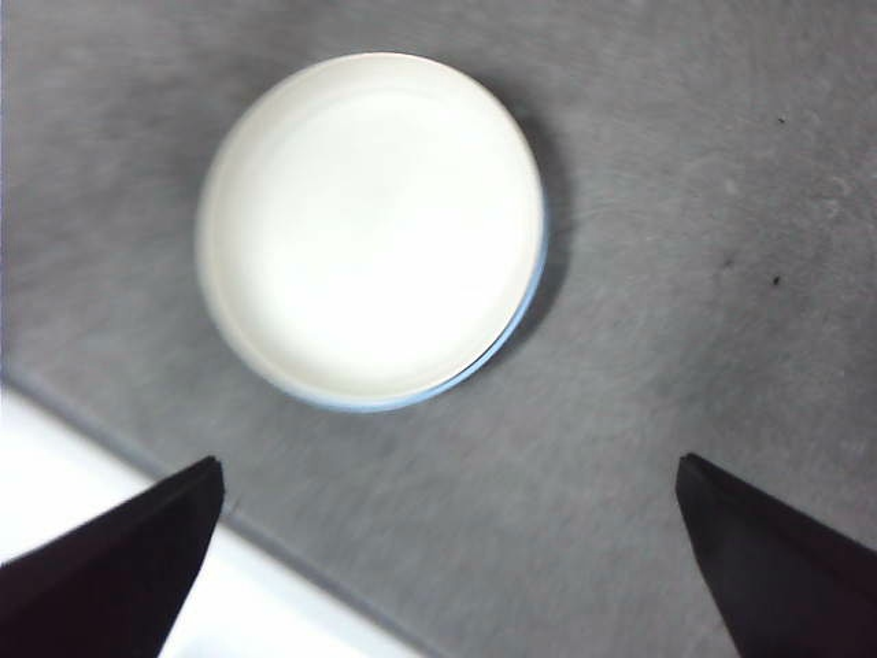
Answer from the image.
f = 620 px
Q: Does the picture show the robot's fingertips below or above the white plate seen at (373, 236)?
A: below
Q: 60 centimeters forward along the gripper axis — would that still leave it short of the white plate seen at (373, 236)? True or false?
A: false
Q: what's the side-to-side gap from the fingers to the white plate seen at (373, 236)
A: left by 4.6 centimeters
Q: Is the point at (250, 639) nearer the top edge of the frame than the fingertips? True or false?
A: false
